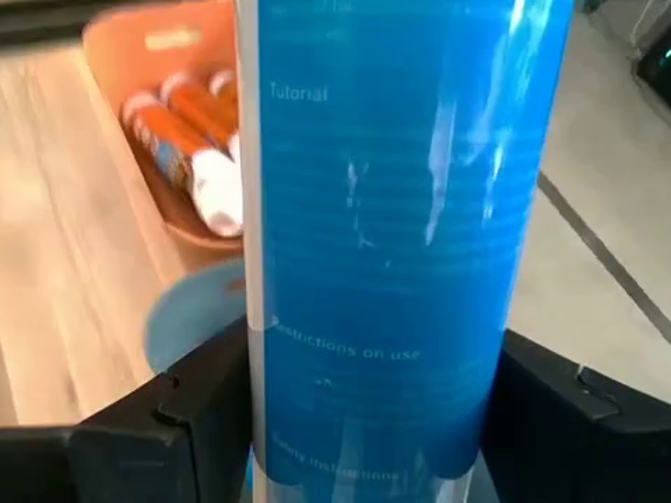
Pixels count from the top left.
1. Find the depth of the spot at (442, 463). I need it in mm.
approximately 76mm
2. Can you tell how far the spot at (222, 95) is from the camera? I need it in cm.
approximately 49.4cm
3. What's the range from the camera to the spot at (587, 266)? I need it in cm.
approximately 156.2cm
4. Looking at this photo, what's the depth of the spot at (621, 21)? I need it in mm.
approximately 2423mm
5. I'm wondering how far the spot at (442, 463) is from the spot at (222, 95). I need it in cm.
approximately 48.9cm
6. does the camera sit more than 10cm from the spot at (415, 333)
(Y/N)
N
